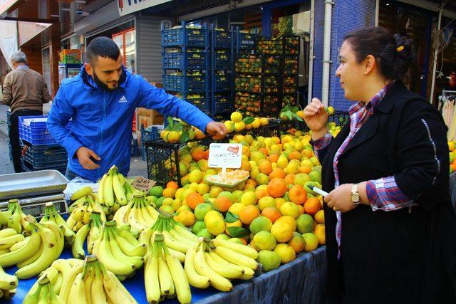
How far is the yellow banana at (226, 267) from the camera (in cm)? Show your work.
Edge pixels: (204, 255), (243, 274)
Physical span: about 21.1 cm
Span in the image = sqrt((243 - 204)^2 + (274 - 255)^2) = 43 px
Focal length: about 370 px
Depth = focal length * physical span / span in the image = 370 * 21.1 / 43 = 181.6 cm
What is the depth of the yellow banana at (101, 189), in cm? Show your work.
Edge pixels: (104, 174), (100, 204)
Physical span: about 21.1 cm
Span in the image = sqrt((104 - 100)^2 + (204 - 174)^2) = 30 px
Depth = focal length * physical span / span in the image = 370 * 21.1 / 30 = 260.2 cm
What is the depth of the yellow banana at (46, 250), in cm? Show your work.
Edge pixels: (52, 222), (26, 279)
Physical span: about 31.7 cm
Span in the image = sqrt((52 - 26)^2 + (279 - 222)^2) = 63 px
Depth = focal length * physical span / span in the image = 370 * 31.7 / 63 = 186.2 cm
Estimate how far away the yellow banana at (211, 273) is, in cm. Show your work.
Edge pixels: (195, 254), (228, 291)
Physical span: about 23.5 cm
Span in the image = sqrt((228 - 195)^2 + (291 - 254)^2) = 50 px
Depth = focal length * physical span / span in the image = 370 * 23.5 / 50 = 173.9 cm
